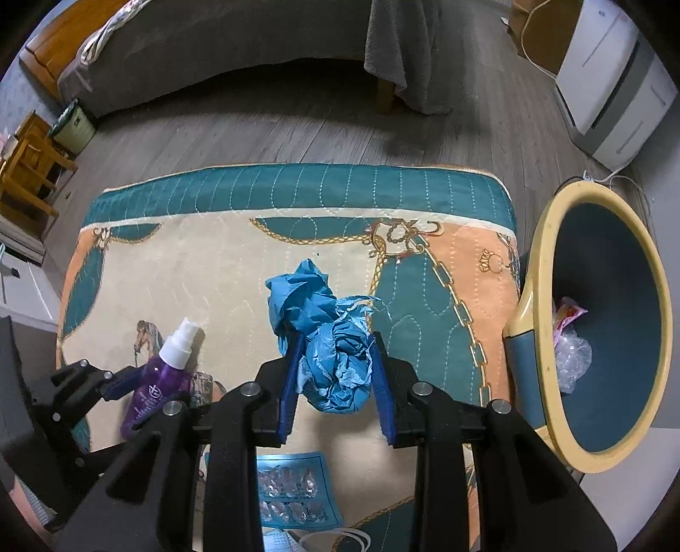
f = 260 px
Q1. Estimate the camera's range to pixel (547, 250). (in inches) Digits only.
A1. 5.1

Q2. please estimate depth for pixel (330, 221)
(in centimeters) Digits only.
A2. 18.0

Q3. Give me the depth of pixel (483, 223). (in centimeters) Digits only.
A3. 16.6

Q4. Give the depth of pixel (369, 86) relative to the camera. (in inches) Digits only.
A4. 22.1

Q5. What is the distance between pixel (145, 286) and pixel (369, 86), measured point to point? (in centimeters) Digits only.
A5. 69.0

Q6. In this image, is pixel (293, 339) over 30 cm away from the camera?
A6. no

